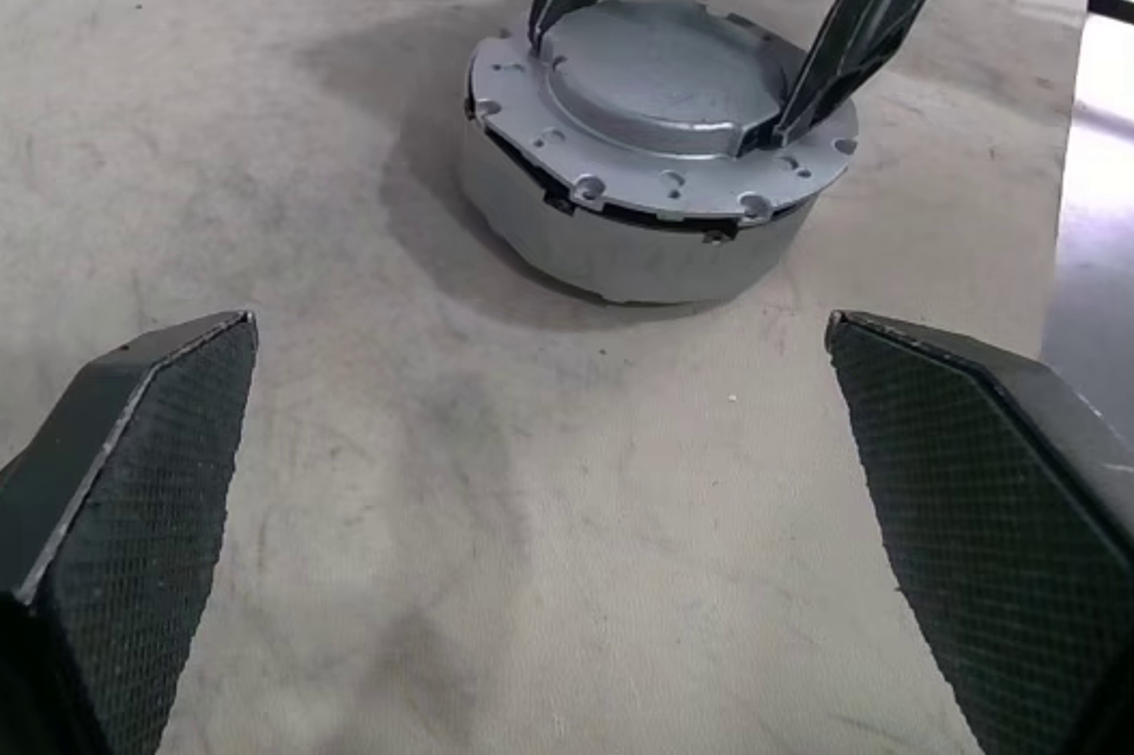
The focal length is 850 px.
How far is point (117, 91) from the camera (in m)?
0.238
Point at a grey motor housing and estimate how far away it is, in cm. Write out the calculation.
Position in the image: (610, 162)
Opposite edges: (463, 146), (848, 158)
Size in pixels = sqrt((848 - 463)^2 + (158 - 146)^2) = 385 px
Physical size ≈ 9.1 cm
Depth = focal length * physical size / size in pixels = 850 * 9.1 / 385 = 20.1 cm
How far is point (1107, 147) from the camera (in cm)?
26.6
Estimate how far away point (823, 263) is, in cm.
22.1
